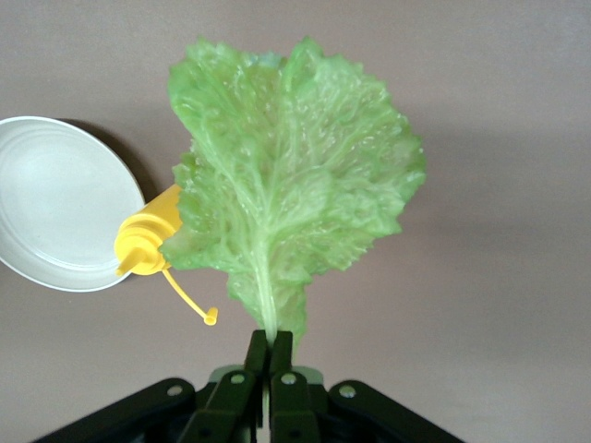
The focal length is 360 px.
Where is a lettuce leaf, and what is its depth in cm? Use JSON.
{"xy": [302, 168], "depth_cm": 14.0}
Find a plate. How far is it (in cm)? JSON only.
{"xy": [68, 193], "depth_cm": 38.7}
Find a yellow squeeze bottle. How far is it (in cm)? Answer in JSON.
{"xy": [144, 230], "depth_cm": 24.2}
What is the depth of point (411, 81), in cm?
33.8
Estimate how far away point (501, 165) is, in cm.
36.3
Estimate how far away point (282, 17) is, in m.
0.32
